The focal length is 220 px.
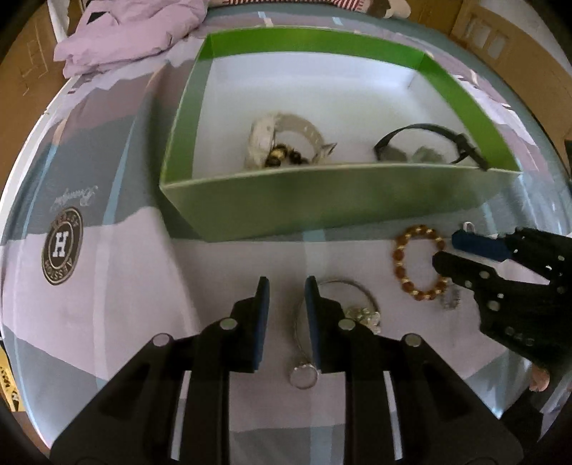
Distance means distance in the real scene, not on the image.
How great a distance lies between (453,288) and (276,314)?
14.6 cm

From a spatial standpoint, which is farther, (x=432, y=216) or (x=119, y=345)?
(x=432, y=216)

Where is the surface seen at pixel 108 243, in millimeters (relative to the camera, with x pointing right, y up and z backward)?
(-146, -14, -138)

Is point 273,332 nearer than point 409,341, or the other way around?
point 409,341

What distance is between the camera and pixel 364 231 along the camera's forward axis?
0.154 metres

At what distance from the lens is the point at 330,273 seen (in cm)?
14.1

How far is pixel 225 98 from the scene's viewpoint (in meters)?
0.204

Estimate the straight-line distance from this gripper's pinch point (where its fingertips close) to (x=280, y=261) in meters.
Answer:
0.018

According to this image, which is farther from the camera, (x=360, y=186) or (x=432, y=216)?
(x=432, y=216)

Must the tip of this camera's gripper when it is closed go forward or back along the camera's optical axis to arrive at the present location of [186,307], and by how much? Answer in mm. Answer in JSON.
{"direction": "back", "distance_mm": 19}

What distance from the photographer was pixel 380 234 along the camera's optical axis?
6.04 inches

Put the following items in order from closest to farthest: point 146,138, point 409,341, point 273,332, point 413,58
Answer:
1. point 409,341
2. point 273,332
3. point 146,138
4. point 413,58

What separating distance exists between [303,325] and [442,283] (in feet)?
0.378

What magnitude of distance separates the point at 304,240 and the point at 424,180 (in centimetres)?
8.7

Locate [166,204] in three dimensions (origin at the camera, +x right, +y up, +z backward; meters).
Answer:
(-0.094, 0.018, -0.154)

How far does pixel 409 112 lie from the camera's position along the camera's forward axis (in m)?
0.217

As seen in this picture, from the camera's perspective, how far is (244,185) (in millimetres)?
88

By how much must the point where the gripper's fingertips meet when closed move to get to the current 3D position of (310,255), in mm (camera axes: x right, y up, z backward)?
(17, 16, -15)

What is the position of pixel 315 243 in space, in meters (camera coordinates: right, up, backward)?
(0.020, -0.011, -0.149)

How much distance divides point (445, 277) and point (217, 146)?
0.709 ft

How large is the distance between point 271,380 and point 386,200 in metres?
0.131

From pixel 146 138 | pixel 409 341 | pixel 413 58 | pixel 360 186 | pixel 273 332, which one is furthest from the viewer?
pixel 413 58

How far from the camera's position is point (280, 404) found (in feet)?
0.348

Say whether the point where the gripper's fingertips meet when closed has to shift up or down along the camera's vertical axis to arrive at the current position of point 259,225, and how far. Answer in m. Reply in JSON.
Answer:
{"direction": "up", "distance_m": 0.036}

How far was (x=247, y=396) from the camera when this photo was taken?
10.7 centimetres

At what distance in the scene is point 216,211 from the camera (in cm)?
10.6

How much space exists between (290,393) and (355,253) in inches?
4.13
